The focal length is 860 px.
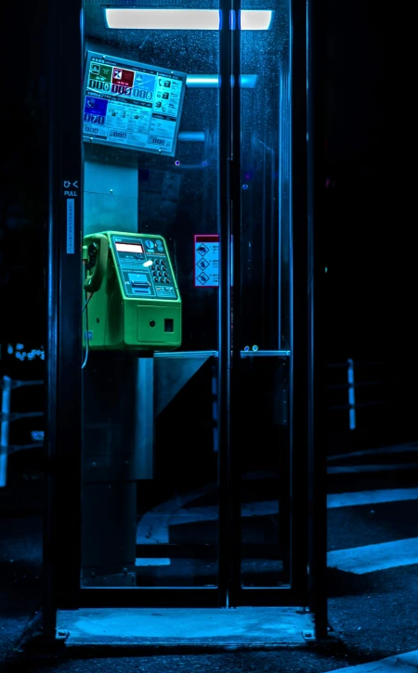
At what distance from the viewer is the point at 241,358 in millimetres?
4201

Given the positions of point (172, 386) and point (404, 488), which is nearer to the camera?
point (172, 386)

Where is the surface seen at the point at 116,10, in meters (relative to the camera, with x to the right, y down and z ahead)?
(-0.50, -1.76, 4.67)

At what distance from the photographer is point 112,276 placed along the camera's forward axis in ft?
14.7

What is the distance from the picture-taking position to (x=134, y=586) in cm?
434

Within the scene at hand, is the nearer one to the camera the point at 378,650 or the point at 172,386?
the point at 378,650

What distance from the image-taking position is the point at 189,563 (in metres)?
5.30

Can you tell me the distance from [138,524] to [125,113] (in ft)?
10.0

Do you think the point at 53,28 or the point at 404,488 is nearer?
the point at 53,28

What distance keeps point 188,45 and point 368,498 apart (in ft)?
14.2

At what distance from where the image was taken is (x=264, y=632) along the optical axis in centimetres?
391

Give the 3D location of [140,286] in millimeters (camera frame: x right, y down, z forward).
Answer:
(-358, -263, 4513)

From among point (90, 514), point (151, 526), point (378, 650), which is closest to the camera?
point (378, 650)

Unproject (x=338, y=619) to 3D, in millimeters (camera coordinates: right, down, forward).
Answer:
(631, 1379, 4170)

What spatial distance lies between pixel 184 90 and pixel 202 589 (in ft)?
8.91

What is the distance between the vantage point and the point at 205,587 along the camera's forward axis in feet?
13.6

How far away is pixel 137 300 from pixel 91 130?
3.12ft

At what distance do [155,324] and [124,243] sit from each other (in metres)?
0.45

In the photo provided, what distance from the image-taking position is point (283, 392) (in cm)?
423

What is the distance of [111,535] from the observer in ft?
15.2

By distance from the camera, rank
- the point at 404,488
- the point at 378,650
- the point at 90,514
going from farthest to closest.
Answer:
the point at 404,488
the point at 90,514
the point at 378,650

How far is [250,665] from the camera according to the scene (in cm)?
349

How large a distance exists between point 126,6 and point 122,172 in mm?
870
